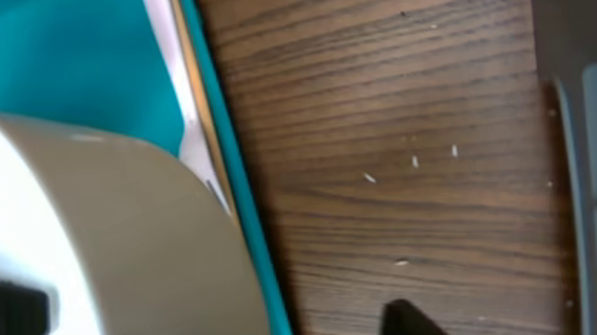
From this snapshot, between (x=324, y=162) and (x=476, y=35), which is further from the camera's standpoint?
(x=324, y=162)

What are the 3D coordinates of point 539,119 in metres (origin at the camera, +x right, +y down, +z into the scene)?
(0.116, -0.023, 0.227)

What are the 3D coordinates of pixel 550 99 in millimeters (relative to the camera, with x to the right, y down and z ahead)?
(120, -33, 225)

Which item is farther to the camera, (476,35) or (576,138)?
(476,35)

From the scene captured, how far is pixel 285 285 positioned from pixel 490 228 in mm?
117

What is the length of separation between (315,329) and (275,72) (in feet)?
0.494

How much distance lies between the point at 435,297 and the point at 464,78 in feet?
0.379

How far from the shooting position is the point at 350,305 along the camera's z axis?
26.7cm

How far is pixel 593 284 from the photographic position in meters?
0.185

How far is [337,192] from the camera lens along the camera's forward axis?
0.260 m

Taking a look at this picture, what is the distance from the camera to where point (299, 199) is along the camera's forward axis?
267mm

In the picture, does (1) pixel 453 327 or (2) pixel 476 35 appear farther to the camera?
(1) pixel 453 327

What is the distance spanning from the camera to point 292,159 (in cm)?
26.6

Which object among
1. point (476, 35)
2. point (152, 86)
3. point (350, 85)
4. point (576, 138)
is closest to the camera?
point (576, 138)

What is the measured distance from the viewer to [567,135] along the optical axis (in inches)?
7.53

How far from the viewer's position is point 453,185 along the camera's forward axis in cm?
24.2

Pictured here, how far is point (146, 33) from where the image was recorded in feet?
0.915

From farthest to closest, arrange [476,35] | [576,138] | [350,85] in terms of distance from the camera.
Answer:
[350,85]
[476,35]
[576,138]

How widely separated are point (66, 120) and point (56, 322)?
0.613 feet

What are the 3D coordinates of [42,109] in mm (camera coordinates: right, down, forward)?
(-175, -40, 309)

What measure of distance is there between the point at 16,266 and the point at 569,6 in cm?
23.6

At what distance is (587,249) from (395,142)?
0.098m

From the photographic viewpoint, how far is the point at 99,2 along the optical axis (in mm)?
287
